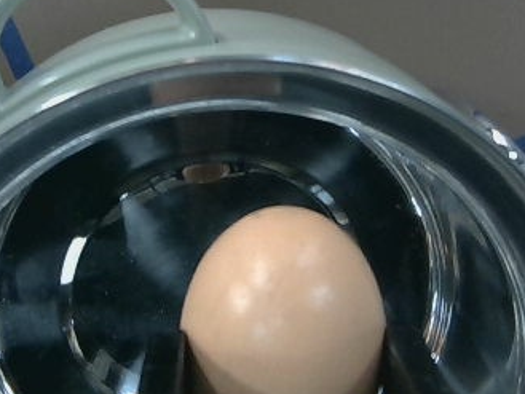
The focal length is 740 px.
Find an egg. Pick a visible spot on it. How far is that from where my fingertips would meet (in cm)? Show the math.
Where the fingertips would meet: at (281, 374), depth ≈ 16.0 cm
Egg: at (281, 313), depth ≈ 14.5 cm
Ahead = object depth - fingertip depth = 14.5 - 16.0 = -1.5 cm
Right of the fingertips ≈ -0.1 cm
Down from the fingertips ≈ -1.8 cm
Straight-line distance = sqrt(ahead^2 + right^2 + down^2) = sqrt((-1.5)^2 + (-0.1)^2 + (-1.8)^2) = 2.3 cm
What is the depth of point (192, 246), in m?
0.32
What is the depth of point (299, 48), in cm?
22.1
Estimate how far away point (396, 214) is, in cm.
30.4
